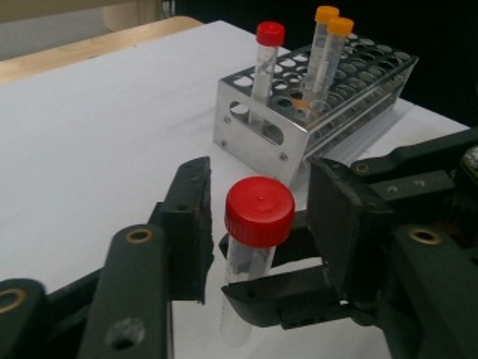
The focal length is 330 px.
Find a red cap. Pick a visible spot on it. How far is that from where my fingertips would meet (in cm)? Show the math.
Where the fingertips would meet: at (255, 185), depth ≈ 11.2 cm
Red cap: at (260, 204), depth ≈ 10.2 cm
Ahead = object depth − fingertip depth = 10.2 − 11.2 = -1.0 cm
Right of the fingertips ≈ 0.1 cm
Down from the fingertips ≈ 0.6 cm
Total distance = √(ahead² + right² + down²) = √((-1.0)² + 0.1² + 0.6²) = 1.2 cm
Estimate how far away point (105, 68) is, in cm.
43.9
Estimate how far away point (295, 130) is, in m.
0.266
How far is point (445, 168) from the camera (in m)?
0.137
